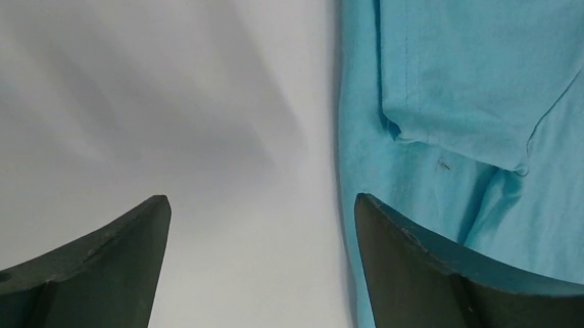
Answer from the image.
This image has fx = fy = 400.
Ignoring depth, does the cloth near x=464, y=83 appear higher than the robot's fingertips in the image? yes
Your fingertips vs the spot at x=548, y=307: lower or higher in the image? higher
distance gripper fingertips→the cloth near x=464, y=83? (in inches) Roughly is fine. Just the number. 4
